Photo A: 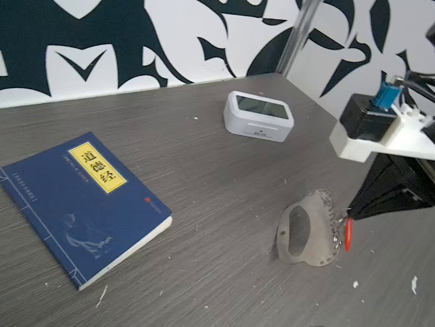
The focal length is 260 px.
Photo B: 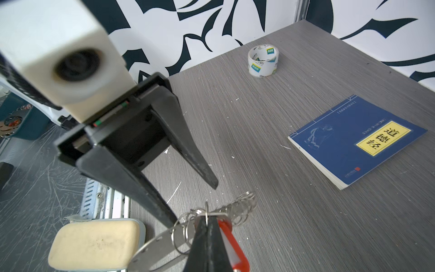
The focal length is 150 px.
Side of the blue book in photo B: right.
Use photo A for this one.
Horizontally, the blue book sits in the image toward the left.
